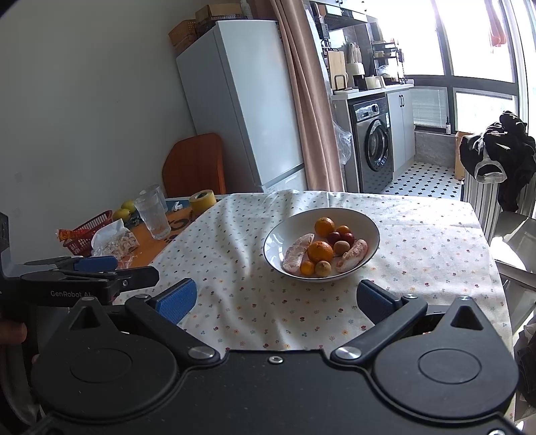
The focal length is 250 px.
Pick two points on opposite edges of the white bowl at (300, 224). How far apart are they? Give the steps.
True span ≈ 20.2 cm
Edges: (263, 249), (379, 241)
Apparent span = √((379 - 263)² + (249 - 241)²) = 116 px
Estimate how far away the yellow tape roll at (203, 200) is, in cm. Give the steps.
True span ≈ 7.7 cm
Edges: (191, 207), (214, 195)
Apparent span = √((214 - 191)² + (207 - 195)²) = 26 px
Depth = focal length · true span / apparent span = 250 · 7.7 / 26 = 74.0 cm
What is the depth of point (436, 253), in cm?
36.6
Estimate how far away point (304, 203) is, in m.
0.630
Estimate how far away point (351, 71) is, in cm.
184.3
